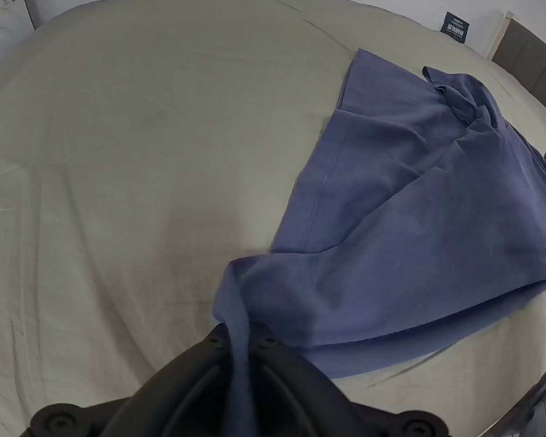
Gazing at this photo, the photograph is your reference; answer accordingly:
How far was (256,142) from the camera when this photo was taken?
0.196 metres

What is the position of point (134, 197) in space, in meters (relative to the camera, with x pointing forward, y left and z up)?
(0.157, 0.097, 0.015)

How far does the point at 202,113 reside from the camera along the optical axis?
207 millimetres

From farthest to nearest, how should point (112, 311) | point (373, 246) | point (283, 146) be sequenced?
point (283, 146) > point (373, 246) > point (112, 311)

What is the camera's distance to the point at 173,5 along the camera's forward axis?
413 millimetres

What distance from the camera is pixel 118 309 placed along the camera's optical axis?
120 mm

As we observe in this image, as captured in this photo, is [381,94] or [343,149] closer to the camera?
[343,149]

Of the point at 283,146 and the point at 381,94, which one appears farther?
the point at 381,94

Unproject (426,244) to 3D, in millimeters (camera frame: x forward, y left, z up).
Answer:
(165, -115, -19)

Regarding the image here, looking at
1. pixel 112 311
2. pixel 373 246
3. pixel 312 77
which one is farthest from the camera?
pixel 312 77

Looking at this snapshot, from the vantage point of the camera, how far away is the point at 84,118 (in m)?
0.192

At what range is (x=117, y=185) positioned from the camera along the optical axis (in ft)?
0.524

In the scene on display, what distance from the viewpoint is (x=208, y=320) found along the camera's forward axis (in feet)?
0.414

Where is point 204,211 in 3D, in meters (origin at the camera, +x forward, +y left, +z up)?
(0.159, 0.045, 0.005)

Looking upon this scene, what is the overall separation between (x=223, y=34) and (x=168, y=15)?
196 millimetres

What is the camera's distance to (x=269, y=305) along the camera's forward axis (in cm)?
13.0

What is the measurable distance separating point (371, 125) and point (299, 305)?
173 millimetres

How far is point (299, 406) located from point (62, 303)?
0.150m

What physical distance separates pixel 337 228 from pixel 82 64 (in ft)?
1.344

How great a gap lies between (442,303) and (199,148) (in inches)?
8.40

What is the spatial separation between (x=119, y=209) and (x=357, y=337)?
0.174 meters

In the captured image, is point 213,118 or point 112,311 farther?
point 213,118

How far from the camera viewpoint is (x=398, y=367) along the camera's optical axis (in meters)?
0.126
